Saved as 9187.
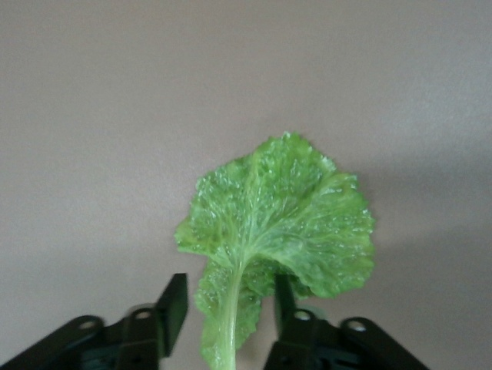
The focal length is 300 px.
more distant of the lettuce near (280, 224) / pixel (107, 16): pixel (107, 16)
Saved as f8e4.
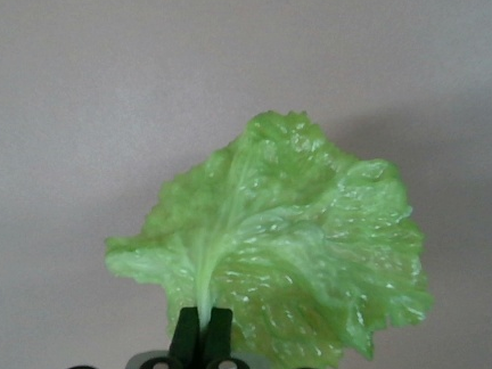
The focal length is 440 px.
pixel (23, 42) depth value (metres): 0.350
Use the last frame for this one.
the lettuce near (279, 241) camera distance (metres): 0.161
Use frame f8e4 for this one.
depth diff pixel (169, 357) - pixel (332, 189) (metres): -0.047
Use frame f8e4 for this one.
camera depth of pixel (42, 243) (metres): 0.373
